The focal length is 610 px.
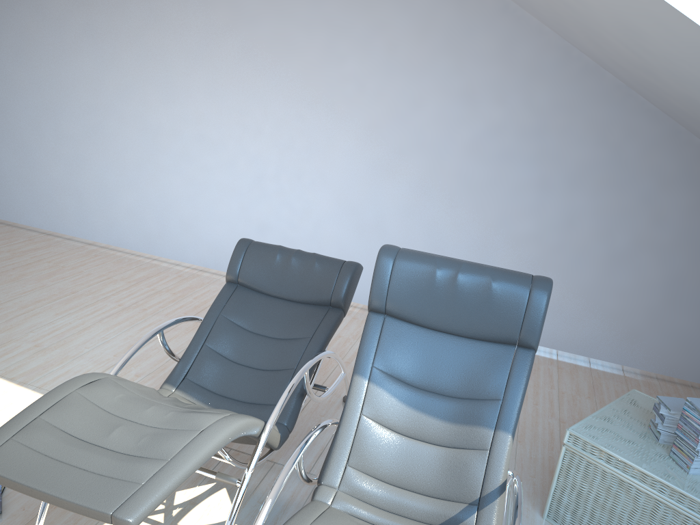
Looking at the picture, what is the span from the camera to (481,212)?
4.77m

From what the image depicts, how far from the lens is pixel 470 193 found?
476 centimetres

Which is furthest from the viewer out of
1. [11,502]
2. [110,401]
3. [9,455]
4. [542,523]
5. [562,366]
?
[562,366]

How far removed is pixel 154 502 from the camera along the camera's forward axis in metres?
1.78

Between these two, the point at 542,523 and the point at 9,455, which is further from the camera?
the point at 542,523

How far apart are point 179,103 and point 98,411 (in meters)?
3.75

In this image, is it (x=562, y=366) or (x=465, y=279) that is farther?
(x=562, y=366)

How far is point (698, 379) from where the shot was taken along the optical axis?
15.1 feet

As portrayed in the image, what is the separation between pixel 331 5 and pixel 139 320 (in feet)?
9.27

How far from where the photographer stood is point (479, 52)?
4479 mm

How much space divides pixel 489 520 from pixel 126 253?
4.67 m

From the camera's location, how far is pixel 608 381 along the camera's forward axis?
453cm

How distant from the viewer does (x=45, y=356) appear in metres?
3.84

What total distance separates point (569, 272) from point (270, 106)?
2.76 m

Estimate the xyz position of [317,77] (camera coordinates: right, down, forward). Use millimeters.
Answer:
(-262, -1493, 4896)

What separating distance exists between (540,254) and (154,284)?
3.21m

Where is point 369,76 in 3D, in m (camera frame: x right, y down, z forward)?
(0.15, -1.46, 4.77)

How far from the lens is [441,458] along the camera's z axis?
2.36 m

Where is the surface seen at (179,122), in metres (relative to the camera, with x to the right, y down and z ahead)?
(-1.51, -1.24, 5.37)

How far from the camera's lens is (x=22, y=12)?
220 inches

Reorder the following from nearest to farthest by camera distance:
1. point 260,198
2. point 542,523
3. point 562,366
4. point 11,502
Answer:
1. point 11,502
2. point 542,523
3. point 562,366
4. point 260,198

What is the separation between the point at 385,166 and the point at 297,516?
330cm

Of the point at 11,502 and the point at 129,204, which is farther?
the point at 129,204
